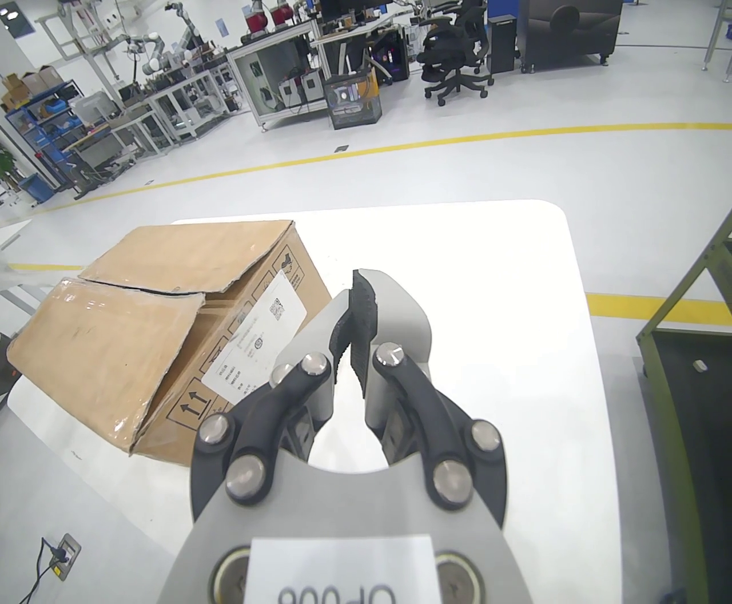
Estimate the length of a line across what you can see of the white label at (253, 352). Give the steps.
Physical span ≈ 12.3 cm
Edges: (222, 396), (296, 293)
Span in the image = √((296 − 222)² + (396 − 293)²) = 127 px
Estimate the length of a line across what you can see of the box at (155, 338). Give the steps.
Physical span ≈ 23.2 cm
Edges: (84, 423), (256, 222)
Span in the image = √((256 − 84)² + (423 − 222)²) = 265 px
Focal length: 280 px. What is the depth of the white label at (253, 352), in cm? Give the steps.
Distance = focal length × physical span / span in the image = 280 × 12.3 / 127 = 27.1 cm
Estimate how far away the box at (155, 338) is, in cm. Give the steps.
Distance = focal length × physical span / span in the image = 280 × 23.2 / 265 = 24.5 cm
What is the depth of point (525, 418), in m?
0.26
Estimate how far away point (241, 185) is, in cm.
241.0
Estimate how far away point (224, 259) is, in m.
0.28
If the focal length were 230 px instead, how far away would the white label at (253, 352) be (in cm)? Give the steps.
Distance = focal length × physical span / span in the image = 230 × 12.3 / 127 = 22.3 cm
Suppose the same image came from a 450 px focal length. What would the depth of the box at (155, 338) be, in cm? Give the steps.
Distance = focal length × physical span / span in the image = 450 × 23.2 / 265 = 39.4 cm
